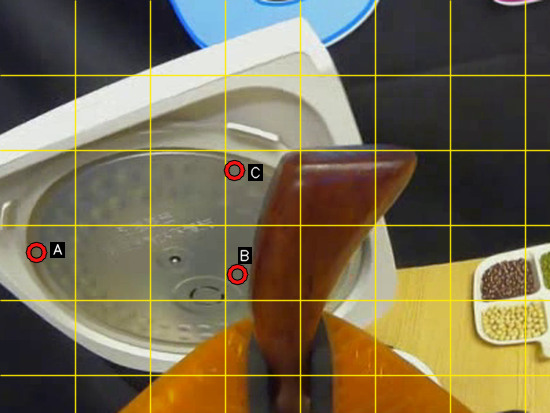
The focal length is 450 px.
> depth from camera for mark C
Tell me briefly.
Somewhere near 209 millimetres.
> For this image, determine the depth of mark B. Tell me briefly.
Depth: 268 millimetres.
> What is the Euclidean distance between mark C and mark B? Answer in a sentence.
That's roughly 90 millimetres.
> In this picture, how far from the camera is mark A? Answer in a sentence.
Its depth is about 240 millimetres.
